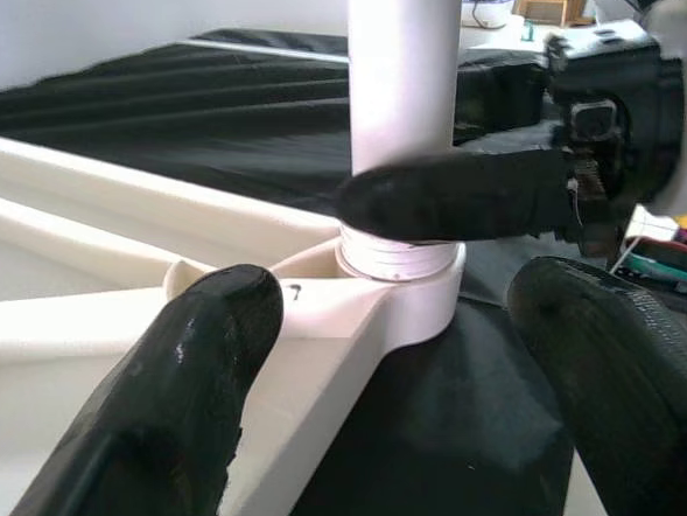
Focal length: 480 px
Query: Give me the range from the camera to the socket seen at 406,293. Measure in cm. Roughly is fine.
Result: 19 centimeters.
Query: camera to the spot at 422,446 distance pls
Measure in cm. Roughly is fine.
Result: 18 centimeters.
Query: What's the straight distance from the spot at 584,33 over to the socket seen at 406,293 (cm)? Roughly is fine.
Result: 11 centimeters.
